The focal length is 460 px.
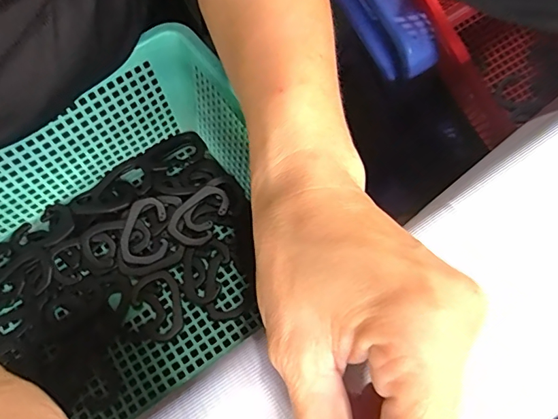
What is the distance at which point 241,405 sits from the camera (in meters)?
0.184

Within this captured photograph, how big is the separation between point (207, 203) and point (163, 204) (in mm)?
35

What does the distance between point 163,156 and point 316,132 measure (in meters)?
0.243

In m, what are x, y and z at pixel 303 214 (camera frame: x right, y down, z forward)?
(0.008, 0.002, 0.151)

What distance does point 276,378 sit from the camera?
18.5 centimetres

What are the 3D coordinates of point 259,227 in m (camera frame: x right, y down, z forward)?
(-0.007, 0.006, 0.162)

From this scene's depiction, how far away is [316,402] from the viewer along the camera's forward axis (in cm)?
14.2

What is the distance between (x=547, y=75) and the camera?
52.7 centimetres

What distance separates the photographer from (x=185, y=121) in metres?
0.400

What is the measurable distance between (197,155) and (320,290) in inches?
11.27

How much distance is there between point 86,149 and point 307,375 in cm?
28.3

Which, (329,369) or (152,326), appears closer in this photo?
(329,369)

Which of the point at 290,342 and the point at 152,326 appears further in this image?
the point at 152,326

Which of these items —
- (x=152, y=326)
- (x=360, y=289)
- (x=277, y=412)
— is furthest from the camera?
(x=152, y=326)

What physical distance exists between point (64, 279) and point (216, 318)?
0.403 feet

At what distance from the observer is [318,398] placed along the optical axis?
14.2 cm

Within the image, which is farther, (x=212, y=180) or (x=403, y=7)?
(x=403, y=7)

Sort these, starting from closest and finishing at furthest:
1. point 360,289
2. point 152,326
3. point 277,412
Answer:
point 360,289 < point 277,412 < point 152,326

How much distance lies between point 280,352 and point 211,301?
0.207 m

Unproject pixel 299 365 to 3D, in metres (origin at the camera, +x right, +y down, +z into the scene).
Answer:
(0.006, 0.048, 0.142)

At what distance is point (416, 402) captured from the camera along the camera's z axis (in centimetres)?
11.8

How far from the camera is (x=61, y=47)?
0.266 m

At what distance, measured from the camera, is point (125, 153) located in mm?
383
